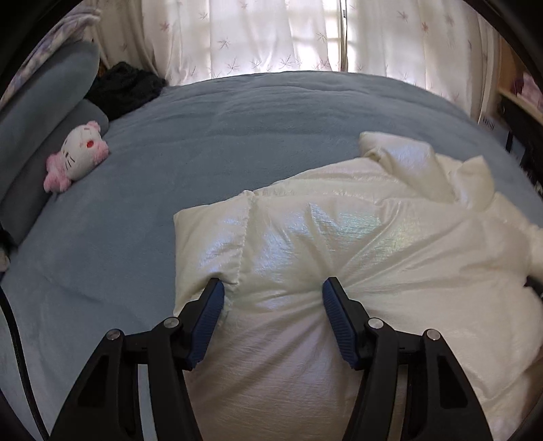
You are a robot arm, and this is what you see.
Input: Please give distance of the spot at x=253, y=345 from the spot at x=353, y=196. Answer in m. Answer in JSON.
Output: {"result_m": 0.129}
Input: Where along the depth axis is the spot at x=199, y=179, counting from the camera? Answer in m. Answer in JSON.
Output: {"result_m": 0.285}
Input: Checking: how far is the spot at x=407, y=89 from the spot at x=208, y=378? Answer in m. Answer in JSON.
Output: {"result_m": 0.993}
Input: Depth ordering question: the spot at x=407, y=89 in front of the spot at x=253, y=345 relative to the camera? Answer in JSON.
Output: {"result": false}
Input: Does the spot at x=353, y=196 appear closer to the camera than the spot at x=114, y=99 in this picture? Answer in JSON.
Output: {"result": true}
